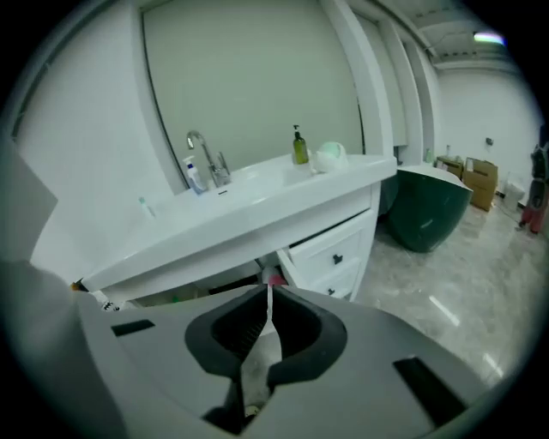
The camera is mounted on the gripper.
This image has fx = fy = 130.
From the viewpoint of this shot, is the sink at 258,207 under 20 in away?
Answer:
yes
